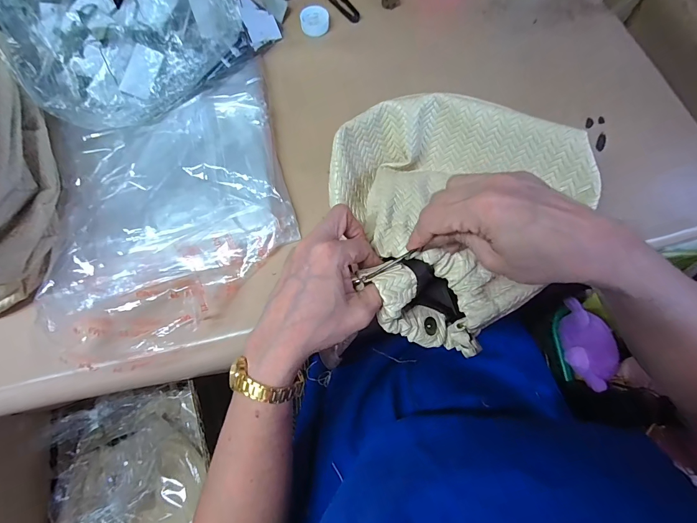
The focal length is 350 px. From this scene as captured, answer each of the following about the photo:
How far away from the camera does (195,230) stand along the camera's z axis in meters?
0.368

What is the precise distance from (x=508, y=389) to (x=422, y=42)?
1.644 ft

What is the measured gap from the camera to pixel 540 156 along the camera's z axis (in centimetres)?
35.4

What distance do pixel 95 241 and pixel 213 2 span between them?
32.1 cm

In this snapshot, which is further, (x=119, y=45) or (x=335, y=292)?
(x=119, y=45)

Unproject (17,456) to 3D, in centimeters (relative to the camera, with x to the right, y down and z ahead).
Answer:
(-60.4, 35.3, 61.7)

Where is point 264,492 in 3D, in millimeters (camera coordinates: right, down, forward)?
(-65, 174, 266)

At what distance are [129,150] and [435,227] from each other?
37.6 cm

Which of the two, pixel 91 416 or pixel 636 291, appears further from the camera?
pixel 91 416

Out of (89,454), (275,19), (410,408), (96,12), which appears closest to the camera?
(410,408)

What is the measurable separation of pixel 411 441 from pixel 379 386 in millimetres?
105

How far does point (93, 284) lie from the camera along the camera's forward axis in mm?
364

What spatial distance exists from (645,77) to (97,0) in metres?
0.719

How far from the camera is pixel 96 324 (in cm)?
35.6

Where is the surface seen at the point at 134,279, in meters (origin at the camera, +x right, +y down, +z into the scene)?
(-0.236, 0.019, 0.372)

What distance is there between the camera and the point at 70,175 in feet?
1.269

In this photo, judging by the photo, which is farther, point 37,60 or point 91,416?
point 91,416

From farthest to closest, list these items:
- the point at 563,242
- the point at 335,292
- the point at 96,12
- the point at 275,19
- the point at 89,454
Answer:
1. the point at 89,454
2. the point at 275,19
3. the point at 96,12
4. the point at 335,292
5. the point at 563,242

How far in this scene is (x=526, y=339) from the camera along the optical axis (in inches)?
18.82

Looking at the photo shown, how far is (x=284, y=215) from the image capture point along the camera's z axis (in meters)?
0.402

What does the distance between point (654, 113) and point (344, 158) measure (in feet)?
1.426

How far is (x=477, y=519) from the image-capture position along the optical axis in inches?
8.13

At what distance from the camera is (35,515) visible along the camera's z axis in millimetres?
628
